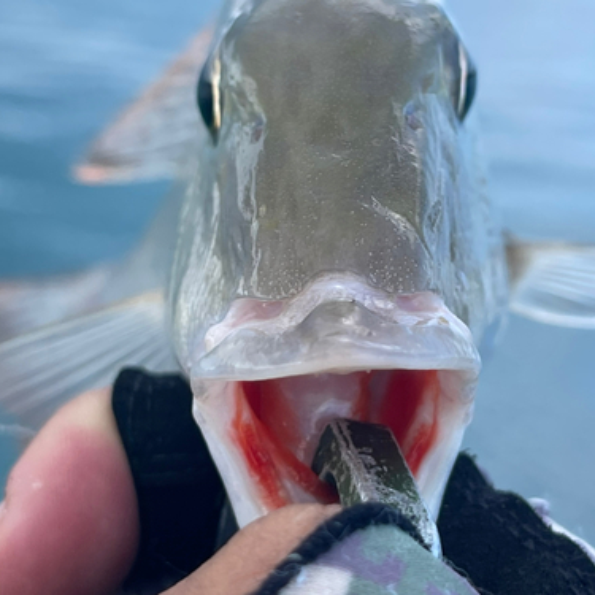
> Between the fish lip grip tool and the surface at (x=405, y=59), which is further from where the shot was taken?
That would be the surface at (x=405, y=59).
> What's the distance to the surface at (x=426, y=18) from the camera position? No need to be exact.
Estimated at 266 millimetres.
> For my depth test, please say which of the surface at (x=100, y=438) and the surface at (x=408, y=351) is the farther object.
The more distant is the surface at (x=100, y=438).
> Give an estimate of the distance between the fish lip grip tool at (x=372, y=473) and the surface at (x=405, y=59). No need to be exact.
That's roughly 104 millimetres.
> Any idea how far the surface at (x=408, y=351) is from the surface at (x=426, y=18)? No need to be exact.
Estimated: 108 millimetres.
